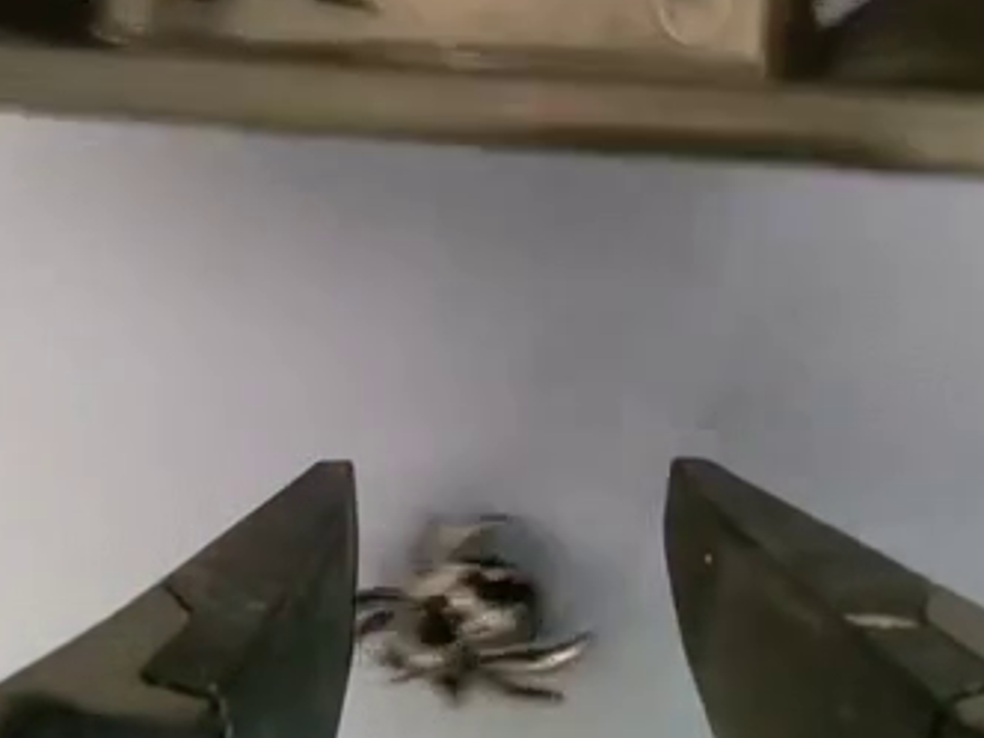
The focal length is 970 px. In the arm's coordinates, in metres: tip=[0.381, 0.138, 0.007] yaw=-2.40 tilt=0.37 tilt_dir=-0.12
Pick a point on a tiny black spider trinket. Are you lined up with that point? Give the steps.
Tiny black spider trinket: at (478, 620)
Where the gripper would land: (538, 482)
Gap right in the picture: about -0.006 m
Gap up in the picture: about -0.017 m
Picture right, in the arm's axes = (cos(yaw), sin(yaw)) = (cos(-2.40), sin(-2.40)) = (-0.737, -0.675)
Picture up, in the arm's axes = (-sin(yaw), cos(yaw)) = (0.675, -0.737)
Move = gap right * picture right + gap up * picture up = -0.006 * (-0.737, -0.675) + (-0.017) * (0.675, -0.737) = (-0.007, 0.017) m
New position = tip + move = (0.381, 0.138) + (-0.007, 0.017) = (0.374, 0.155) m
Distance to move = sqrt((-0.007)^2 + 0.017^2) = 0.018 m
Lined up (within 0.02 m)? 0.018 < 0.02, so yes
